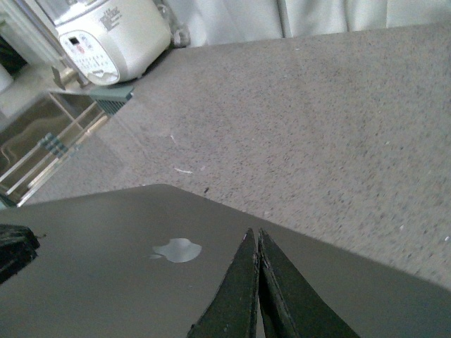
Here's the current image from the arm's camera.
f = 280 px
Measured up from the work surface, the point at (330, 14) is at 27 millimeters.
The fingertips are 150 millimeters off the work surface.
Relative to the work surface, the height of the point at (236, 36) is 19 millimeters.
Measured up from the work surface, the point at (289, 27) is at 18 millimeters.
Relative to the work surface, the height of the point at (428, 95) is 0 millimeters.
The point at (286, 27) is 19 millimeters above the work surface.
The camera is 233 millimeters above the work surface.
